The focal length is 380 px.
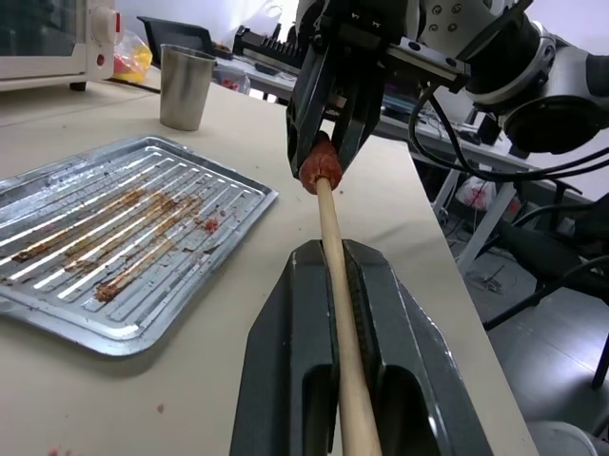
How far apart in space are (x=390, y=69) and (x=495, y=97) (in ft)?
0.503

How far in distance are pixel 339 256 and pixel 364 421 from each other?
3.8cm

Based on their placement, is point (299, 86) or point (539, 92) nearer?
point (299, 86)

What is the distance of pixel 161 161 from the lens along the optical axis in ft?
1.146

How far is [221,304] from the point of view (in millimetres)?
214

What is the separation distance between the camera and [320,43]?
0.558ft

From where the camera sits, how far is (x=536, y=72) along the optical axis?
0.270 m

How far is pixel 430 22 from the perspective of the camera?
0.789 ft

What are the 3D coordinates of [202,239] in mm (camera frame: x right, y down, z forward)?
(-68, 5, 258)

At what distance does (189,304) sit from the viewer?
207 millimetres

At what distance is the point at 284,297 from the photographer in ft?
0.235

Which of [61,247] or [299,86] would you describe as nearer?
[299,86]

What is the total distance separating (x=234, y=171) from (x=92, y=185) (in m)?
0.124

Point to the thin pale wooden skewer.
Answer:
[335, 286]

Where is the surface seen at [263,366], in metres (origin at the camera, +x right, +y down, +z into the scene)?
(-0.006, 0.022, 0.062)

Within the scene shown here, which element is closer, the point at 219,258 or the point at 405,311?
the point at 405,311

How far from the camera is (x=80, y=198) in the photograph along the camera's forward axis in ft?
0.849

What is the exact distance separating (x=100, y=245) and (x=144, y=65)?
50.4cm
